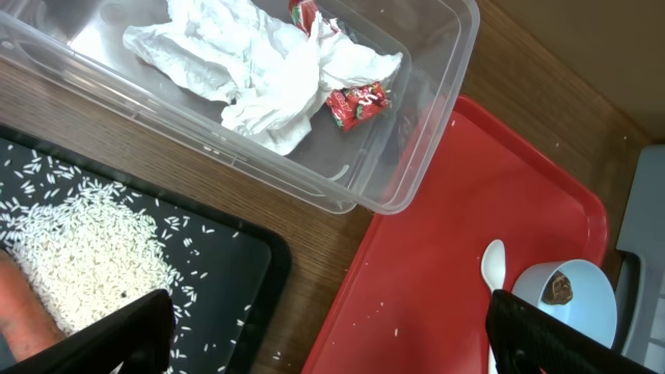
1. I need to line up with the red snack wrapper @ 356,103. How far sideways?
2.2 cm to the right
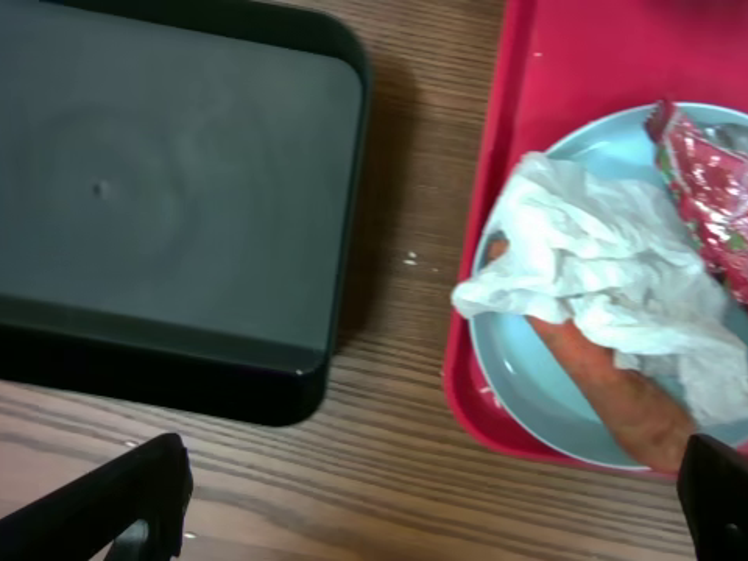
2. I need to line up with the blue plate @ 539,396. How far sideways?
5.5 cm to the right
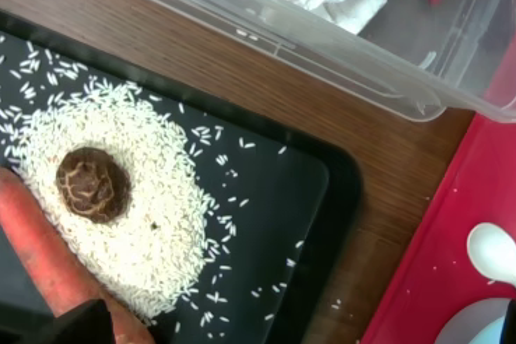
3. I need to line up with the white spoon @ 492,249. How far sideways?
13.1 cm to the right
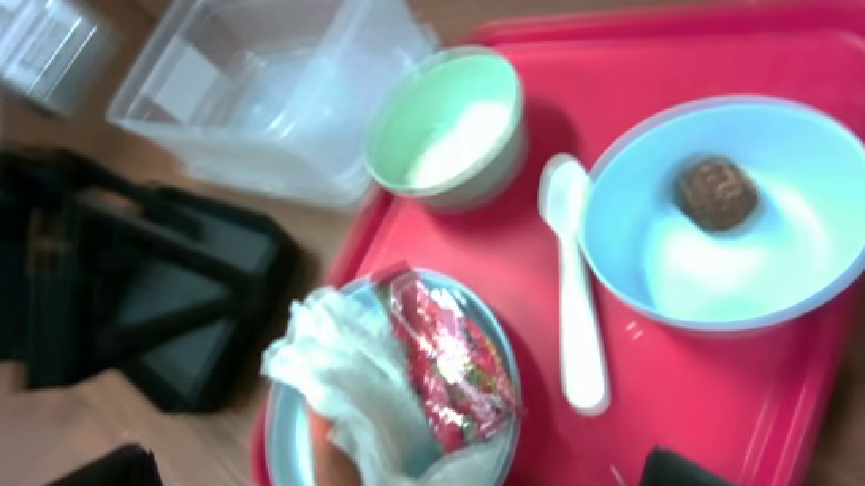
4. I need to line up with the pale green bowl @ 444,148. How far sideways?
3.5 cm to the right
